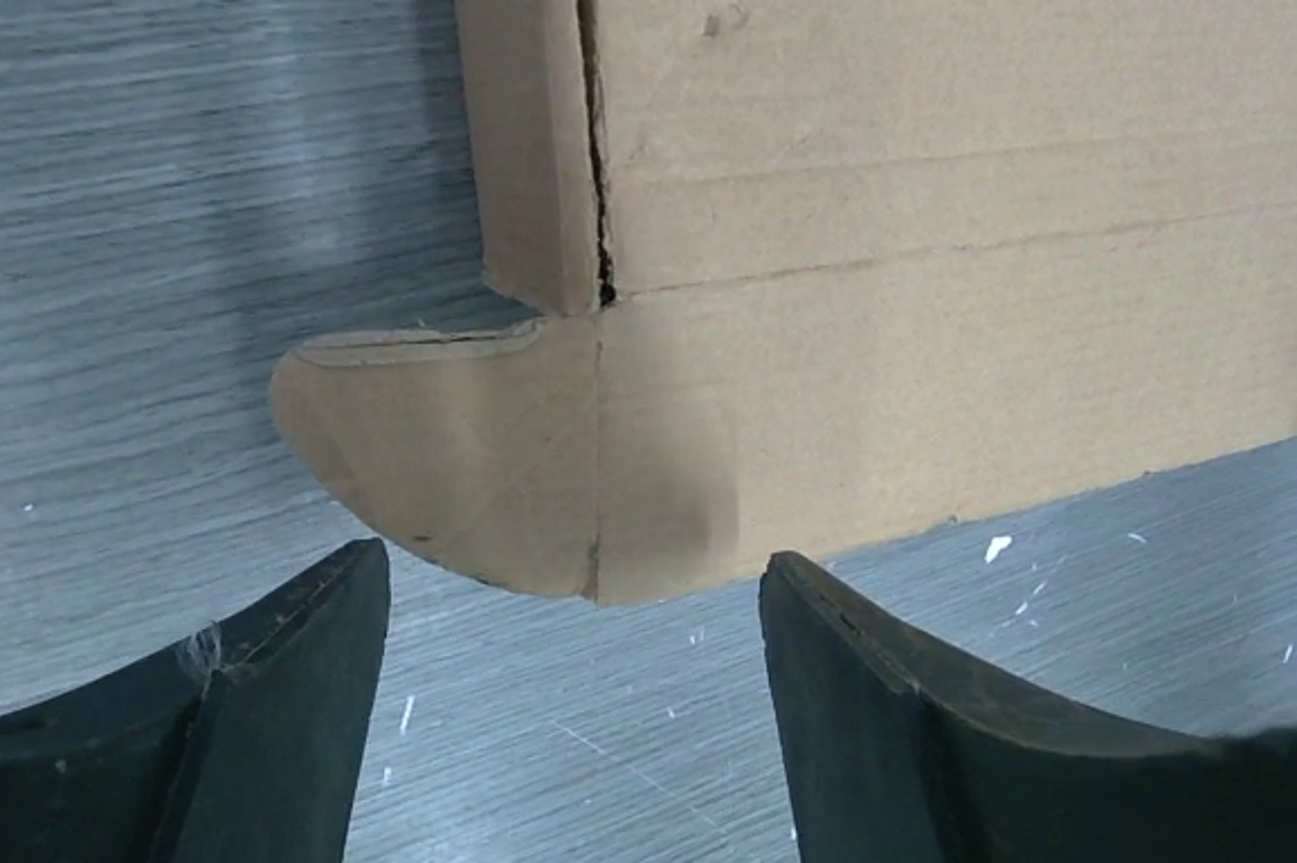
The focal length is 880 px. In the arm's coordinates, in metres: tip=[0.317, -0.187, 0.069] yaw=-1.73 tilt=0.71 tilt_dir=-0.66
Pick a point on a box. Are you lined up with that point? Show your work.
Box: pixel (889, 214)
Going straight down, the gripper lands at: (565, 553)
Offset right in the picture ≈ 0.055 m
Offset up in the picture ≈ 0.056 m
Picture right, in the arm's axes = (cos(yaw), sin(yaw)) = (cos(-1.73), sin(-1.73)) = (-0.159, -0.987)
Picture up, in the arm's axes = (-sin(yaw), cos(yaw)) = (0.987, -0.159)
Move = offset right · picture right + offset up · picture up = 0.055 · (-0.159, -0.987) + 0.056 · (0.987, -0.159) = (0.047, -0.063) m
Target = tip + move = (0.317, -0.187) + (0.047, -0.063) = (0.364, -0.250) m
Length of the move = √(0.047² + (-0.063)²) = 0.079 m
Lined up (within 0.02 m)? 0.079 ≥ 0.02, so no
